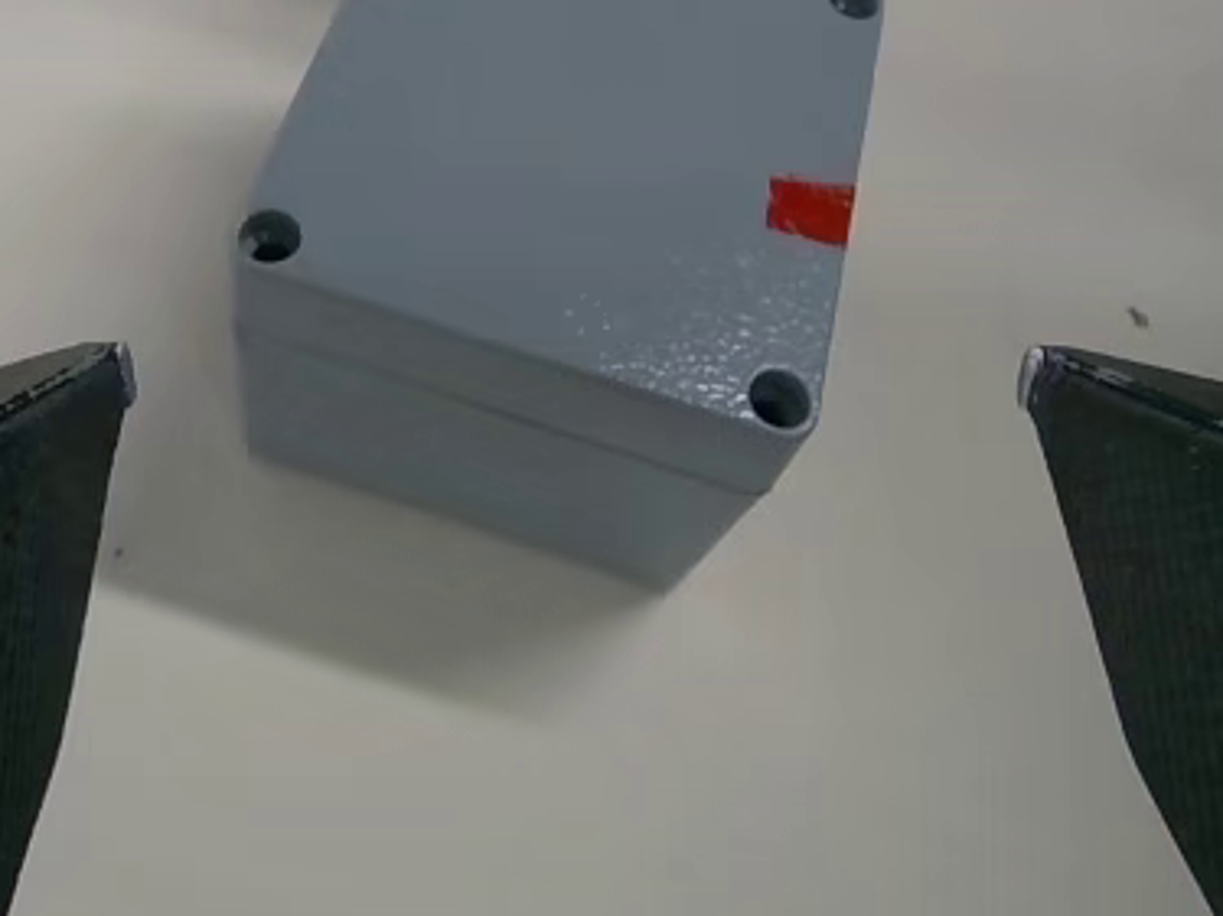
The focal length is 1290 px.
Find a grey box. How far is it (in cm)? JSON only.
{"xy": [539, 285], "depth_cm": 15.4}
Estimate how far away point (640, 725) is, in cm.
18.7
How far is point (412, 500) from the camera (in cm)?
19.1
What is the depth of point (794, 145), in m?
0.17
